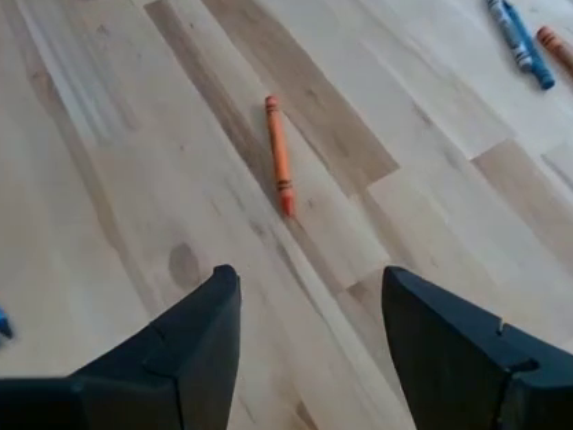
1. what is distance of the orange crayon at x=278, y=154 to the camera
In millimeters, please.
Roughly 293 millimeters from the viewpoint.
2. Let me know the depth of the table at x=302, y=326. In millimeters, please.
Roughly 251 millimeters.
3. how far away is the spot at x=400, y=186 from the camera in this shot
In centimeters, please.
29.2 centimeters.
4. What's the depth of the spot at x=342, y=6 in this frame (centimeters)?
It's 36.2 centimeters away.
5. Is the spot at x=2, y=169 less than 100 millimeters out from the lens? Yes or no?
No.
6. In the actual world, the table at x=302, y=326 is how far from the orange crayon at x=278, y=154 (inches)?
They're about 4.4 inches apart.
